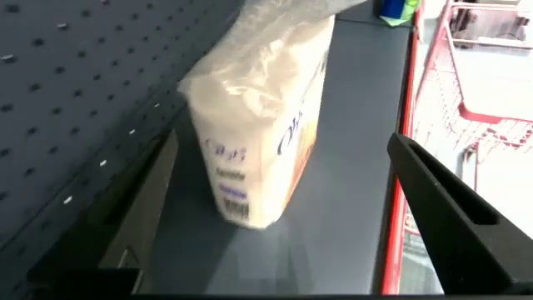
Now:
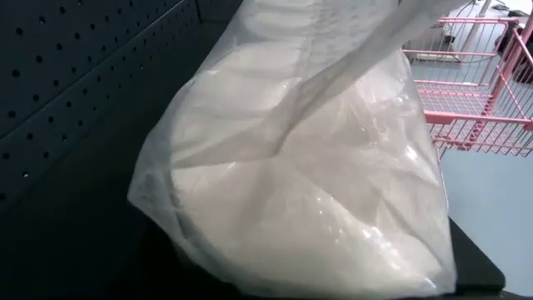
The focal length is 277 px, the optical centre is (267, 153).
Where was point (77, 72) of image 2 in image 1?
[180, 68]
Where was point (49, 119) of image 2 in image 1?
[160, 105]
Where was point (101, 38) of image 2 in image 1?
[196, 39]
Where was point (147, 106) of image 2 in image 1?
hidden
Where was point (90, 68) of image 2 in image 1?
[188, 64]
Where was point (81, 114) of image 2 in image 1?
[180, 101]
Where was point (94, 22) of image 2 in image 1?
[193, 27]
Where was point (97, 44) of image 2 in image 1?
[193, 44]
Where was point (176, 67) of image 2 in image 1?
hidden
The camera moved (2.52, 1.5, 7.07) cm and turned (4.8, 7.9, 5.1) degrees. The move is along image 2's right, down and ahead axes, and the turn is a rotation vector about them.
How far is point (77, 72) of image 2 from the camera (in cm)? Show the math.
Same point in image 1: (180, 68)
Lens distortion: small
With the camera's turn undone = (180, 68) rotated by (-4.8, -7.9, -5.1) degrees = (132, 99)
Shift in x = 132 − 77 = 55 px
Pixels from centre = 132 − 267 = -135 px
Depth = (focal length × move right − pixels from centre × move ahead) / shift = (277 × 2.52 − (-135) × 7.07) / 55 = (698.04 − (-954.45)) / 55 = 1652.49 / 55 = 30.0 cm
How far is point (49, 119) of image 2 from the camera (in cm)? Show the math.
Same point in image 1: (160, 105)
Lens distortion: small
With the camera's turn undone = (160, 105) rotated by (-4.8, -7.9, -5.1) degrees = (112, 138)
Shift in x = 112 − 49 = 63 px
Pixels from centre = 112 − 267 = -155 px
Depth = (focal length × move right − pixels from centre × move ahead) / shift = (277 × 2.52 − (-155) × 7.07) / 63 = (698.04 − (-1095.85)) / 63 = 1793.89 / 63 = 28.5 cm
